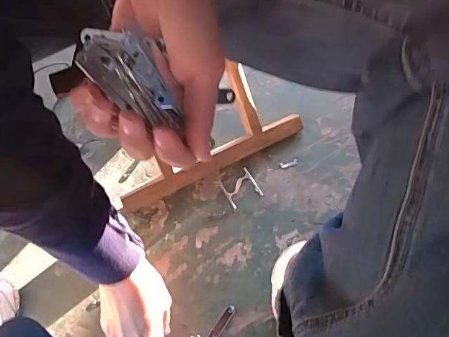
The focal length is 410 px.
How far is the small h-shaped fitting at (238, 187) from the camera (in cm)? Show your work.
Edges: (245, 166), (262, 196)
Physical size ≈ 5.1 cm
Apparent size = √((262 - 245)² + (196 - 166)²) = 34 px
Distance = focal length · physical size / apparent size = 410 · 5.1 / 34 = 61.5 cm
